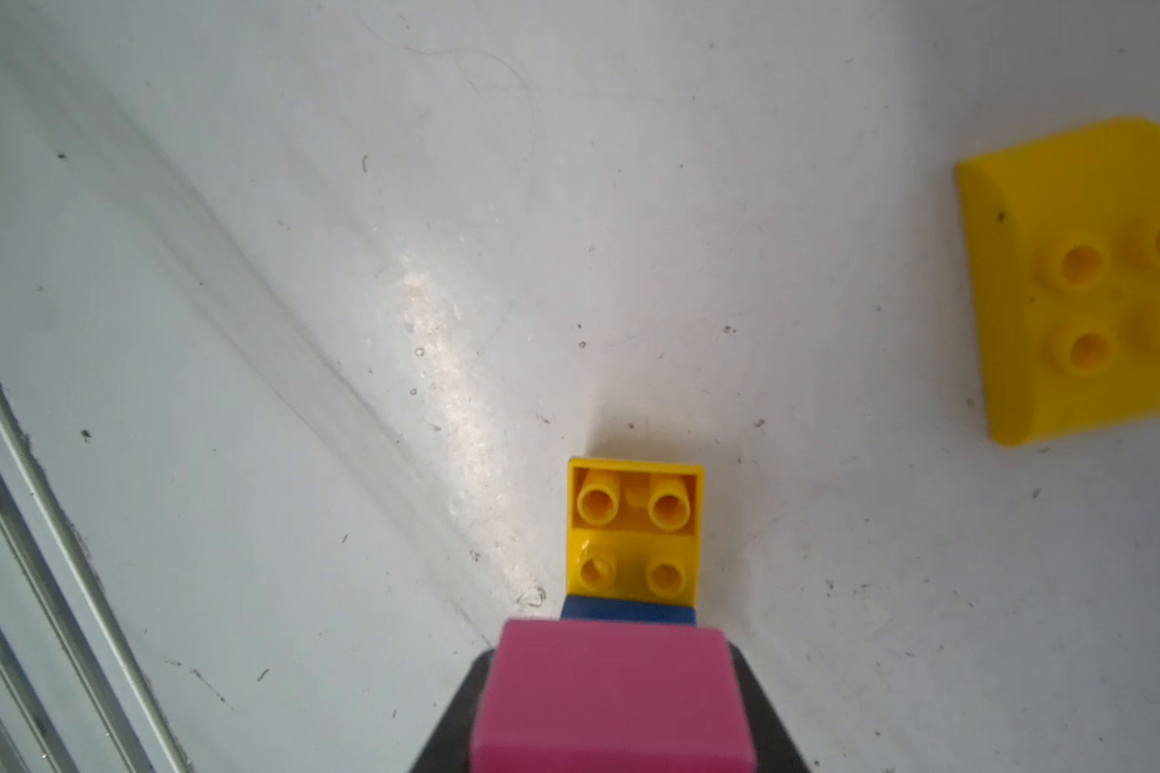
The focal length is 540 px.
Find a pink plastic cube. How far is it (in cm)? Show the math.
Position in the image: (611, 738)
Edges: (472, 736), (750, 736)
Size in pixels = 750 − 472 = 278 px
Actual size ≈ 3.3 cm
Depth = focal length × actual size / size in pixels = 540 × 3.3 / 278 = 6.4 cm
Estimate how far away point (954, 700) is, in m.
0.15
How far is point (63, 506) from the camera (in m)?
0.17
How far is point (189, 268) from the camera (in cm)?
14.4
